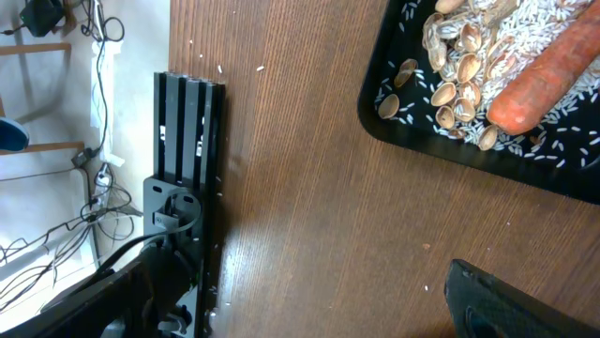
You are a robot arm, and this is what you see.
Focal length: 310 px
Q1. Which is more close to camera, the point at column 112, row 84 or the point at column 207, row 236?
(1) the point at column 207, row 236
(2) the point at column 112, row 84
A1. 1

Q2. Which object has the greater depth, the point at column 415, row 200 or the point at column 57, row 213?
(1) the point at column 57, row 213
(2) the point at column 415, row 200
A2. 1

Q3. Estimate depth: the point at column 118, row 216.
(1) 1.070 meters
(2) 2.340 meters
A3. 1

